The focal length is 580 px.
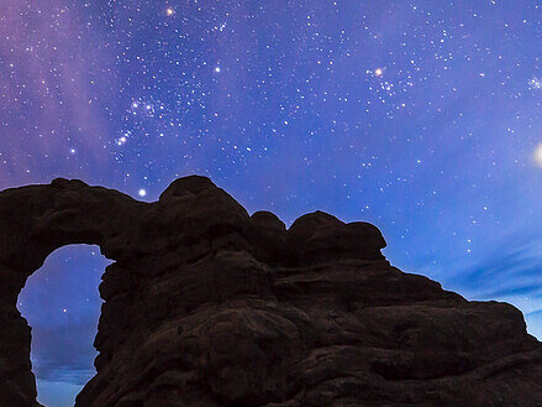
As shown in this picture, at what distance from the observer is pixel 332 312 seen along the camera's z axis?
2539 centimetres

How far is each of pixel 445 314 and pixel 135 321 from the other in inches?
565

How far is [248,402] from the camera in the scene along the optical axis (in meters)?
21.2

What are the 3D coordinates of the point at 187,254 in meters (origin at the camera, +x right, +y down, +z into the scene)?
(-4.34, 2.61, 28.42)

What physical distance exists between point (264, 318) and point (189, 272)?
215 inches

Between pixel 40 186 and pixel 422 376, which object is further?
pixel 40 186

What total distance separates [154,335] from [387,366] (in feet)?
30.7

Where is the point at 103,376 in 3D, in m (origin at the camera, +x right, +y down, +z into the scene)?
(-8.29, 8.54, 27.27)

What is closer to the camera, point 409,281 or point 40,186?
point 409,281

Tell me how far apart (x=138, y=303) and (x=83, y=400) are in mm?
5466

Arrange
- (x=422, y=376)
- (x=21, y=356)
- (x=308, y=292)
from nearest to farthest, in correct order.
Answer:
(x=422, y=376) < (x=308, y=292) < (x=21, y=356)

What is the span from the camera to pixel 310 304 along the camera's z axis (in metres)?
26.3

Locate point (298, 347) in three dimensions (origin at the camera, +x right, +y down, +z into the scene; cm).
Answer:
(80, 557, 2299)

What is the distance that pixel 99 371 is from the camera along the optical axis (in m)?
29.0

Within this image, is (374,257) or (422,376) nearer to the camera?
(422,376)

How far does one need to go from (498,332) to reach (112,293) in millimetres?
18498

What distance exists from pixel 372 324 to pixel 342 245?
5.72 meters

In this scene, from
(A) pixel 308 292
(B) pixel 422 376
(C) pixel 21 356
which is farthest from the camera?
(C) pixel 21 356

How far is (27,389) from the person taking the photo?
103 ft

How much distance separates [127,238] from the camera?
30.9m

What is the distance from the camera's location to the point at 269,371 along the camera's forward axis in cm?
2180

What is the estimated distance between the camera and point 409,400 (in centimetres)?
2148

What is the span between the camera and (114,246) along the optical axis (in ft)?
102
